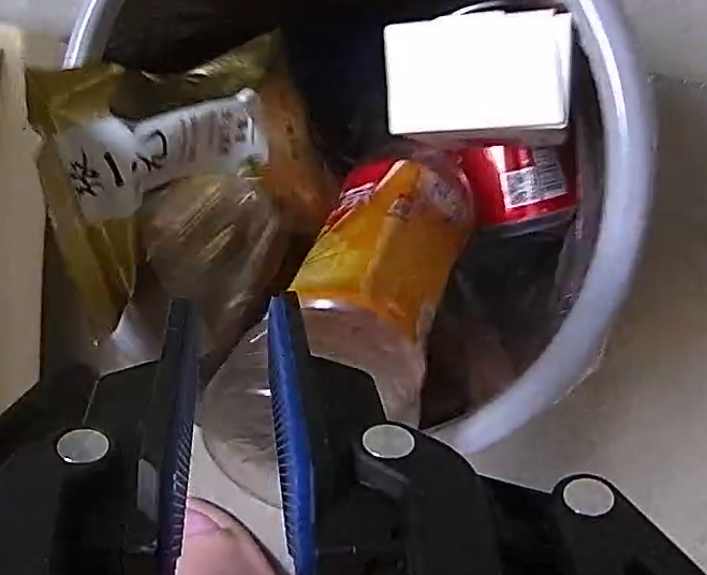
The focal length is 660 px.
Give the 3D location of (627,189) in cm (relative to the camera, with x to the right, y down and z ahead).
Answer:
(8.1, -2.5, 18.1)

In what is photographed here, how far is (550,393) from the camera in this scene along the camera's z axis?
0.686 feet

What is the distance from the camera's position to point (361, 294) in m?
0.217

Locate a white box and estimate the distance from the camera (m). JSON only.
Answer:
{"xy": [479, 92], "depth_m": 0.215}

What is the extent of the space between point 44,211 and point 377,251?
0.459 metres

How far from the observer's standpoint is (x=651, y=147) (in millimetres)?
178

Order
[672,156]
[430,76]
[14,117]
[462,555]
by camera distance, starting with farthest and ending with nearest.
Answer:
1. [14,117]
2. [672,156]
3. [430,76]
4. [462,555]

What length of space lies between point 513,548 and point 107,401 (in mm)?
60

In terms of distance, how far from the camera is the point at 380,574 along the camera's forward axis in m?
0.072

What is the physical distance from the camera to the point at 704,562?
1.437 ft

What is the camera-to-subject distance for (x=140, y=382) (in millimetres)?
97

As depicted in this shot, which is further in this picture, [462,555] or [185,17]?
[185,17]

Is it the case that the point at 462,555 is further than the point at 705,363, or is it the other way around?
the point at 705,363

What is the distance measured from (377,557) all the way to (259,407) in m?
0.133

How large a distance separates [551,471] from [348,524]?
1.467ft

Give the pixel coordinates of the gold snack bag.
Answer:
[92,157]

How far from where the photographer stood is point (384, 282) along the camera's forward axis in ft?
0.744

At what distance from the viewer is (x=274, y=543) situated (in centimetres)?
61.2

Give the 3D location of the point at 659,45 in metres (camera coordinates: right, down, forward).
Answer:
(0.207, -0.144, 0.377)
